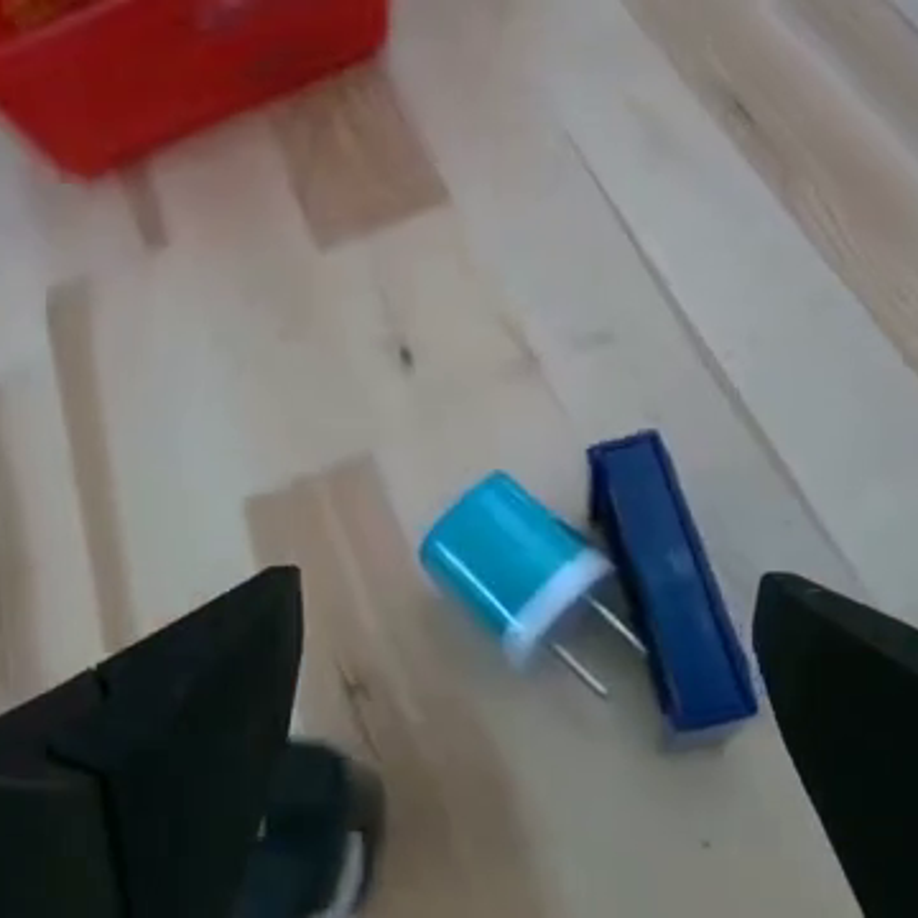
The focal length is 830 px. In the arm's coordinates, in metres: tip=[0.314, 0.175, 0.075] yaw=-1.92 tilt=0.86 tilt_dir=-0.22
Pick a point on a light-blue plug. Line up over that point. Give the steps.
Light-blue plug: at (506, 567)
Going straight down, the gripper lands at: (563, 731)
Gap right in the picture ≈ -0.009 m
Gap up in the picture ≈ 0.028 m
Picture right, in the arm's axes = (cos(yaw), sin(yaw)) = (cos(-1.92), sin(-1.92)) = (-0.342, -0.940)
Picture up, in the arm's axes = (-sin(yaw), cos(yaw)) = (0.940, -0.342)
Move = gap right × picture right + gap up × picture up = -0.009 × (-0.342, -0.940) + 0.028 × (0.940, -0.342) = (0.029, -0.001) m
Target = tip + move = (0.314, 0.175) + (0.029, -0.001) = (0.343, 0.174) m
Distance to move = √(0.029² + (-0.001)²) = 0.029 m
Already lined up (within 0.02 m)? 0.029 ≥ 0.02, so no
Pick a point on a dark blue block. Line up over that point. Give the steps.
Dark blue block: at (674, 613)
Going straight down, the gripper lands at: (563, 731)
Gap right in the picture ≈ 0.024 m
Gap up in the picture ≈ 0.016 m
Picture right, in the arm's axes = (cos(yaw), sin(yaw)) = (cos(-1.92), sin(-1.92)) = (-0.342, -0.940)
Picture up, in the arm's axes = (-sin(yaw), cos(yaw)) = (0.940, -0.342)
Move = gap right × picture right + gap up × picture up = 0.024 × (-0.342, -0.940) + 0.016 × (0.940, -0.342) = (0.007, -0.028) m
Target = tip + move = (0.314, 0.175) + (0.007, -0.028) = (0.321, 0.147) m
Distance to move = √(0.007² + (-0.028)²) = 0.029 m
Already lined up (within 0.02 m)? 0.029 ≥ 0.02, so no
